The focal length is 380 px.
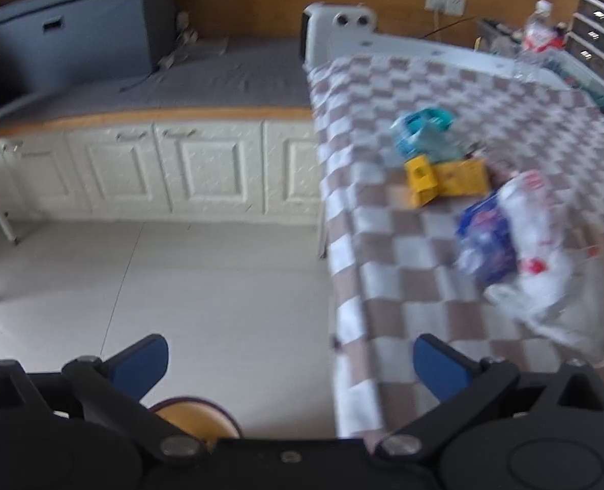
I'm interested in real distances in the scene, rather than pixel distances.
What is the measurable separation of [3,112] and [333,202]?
136.4 centimetres

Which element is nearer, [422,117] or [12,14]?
[422,117]

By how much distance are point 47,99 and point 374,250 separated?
1310mm

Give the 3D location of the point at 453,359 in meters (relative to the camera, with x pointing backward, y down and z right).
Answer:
(-0.105, 0.035, 0.046)

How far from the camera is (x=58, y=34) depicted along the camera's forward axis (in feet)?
3.136

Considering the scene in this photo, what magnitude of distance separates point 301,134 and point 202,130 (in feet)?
0.987

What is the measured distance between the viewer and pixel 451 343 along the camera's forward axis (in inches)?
11.45

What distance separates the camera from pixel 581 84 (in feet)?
3.182

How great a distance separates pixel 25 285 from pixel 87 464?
1505 millimetres

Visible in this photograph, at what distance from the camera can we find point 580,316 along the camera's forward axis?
0.285 metres

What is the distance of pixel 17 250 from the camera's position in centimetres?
126.3

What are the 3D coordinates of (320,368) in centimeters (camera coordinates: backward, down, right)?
(-103.3, 35.0, 5.2)

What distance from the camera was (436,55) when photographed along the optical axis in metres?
0.789

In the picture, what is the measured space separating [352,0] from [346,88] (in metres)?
0.970

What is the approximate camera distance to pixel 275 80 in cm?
108.6

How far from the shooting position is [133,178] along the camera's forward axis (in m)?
1.225

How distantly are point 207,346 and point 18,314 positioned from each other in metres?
0.747

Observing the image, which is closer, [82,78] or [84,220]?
[82,78]

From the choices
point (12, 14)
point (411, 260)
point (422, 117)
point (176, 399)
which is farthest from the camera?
point (12, 14)

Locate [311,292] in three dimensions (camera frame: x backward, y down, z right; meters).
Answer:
(-1.208, 0.153, 0.032)

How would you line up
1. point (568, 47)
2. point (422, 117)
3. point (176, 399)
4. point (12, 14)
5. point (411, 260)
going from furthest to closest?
point (568, 47) > point (12, 14) > point (176, 399) > point (422, 117) > point (411, 260)

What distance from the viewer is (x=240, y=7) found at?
1276mm
